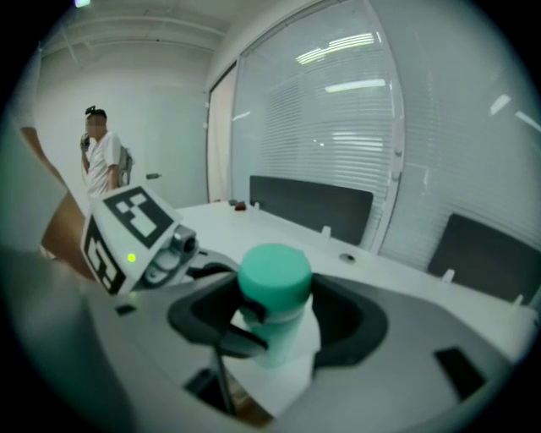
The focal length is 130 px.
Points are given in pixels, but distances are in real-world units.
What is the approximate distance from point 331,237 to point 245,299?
0.58 m

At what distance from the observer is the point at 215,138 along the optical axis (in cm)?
179.7

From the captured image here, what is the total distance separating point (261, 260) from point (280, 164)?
2.487ft

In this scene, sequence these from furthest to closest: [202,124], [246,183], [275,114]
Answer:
1. [202,124]
2. [246,183]
3. [275,114]

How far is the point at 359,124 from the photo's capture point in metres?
0.41

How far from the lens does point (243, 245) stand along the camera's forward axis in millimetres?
508

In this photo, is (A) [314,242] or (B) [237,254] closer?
(B) [237,254]

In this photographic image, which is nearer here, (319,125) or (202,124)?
(319,125)

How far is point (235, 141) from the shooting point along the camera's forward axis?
109.4cm

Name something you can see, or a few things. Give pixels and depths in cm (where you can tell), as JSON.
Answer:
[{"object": "person", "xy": [101, 161]}, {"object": "lid", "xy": [273, 276], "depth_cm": 7.9}]

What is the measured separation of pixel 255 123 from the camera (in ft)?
2.81

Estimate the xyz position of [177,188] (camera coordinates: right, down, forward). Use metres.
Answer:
(-1.486, -0.384, 1.677)

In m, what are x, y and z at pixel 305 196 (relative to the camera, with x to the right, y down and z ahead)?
(0.166, -0.084, 0.637)

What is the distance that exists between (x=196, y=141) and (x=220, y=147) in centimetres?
39.2

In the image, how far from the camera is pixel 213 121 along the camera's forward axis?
1.61 m

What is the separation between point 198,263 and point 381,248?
2.116 feet

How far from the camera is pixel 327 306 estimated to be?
0.213 ft

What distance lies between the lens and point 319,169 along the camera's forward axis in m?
0.60
